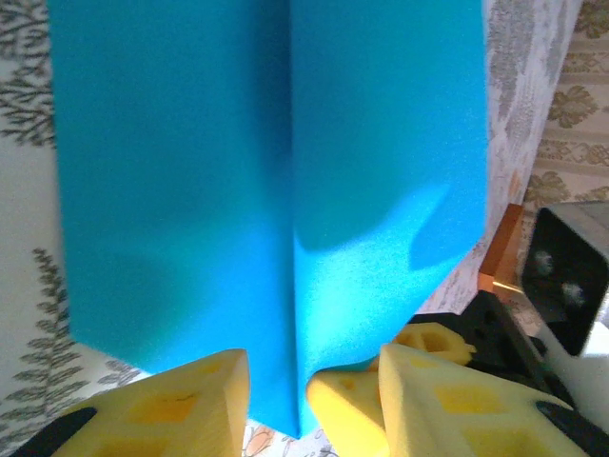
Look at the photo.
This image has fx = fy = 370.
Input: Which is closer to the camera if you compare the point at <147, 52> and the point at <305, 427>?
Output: point at <147, 52>
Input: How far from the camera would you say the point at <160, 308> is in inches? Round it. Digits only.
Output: 4
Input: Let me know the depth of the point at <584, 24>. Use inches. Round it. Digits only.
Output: 23
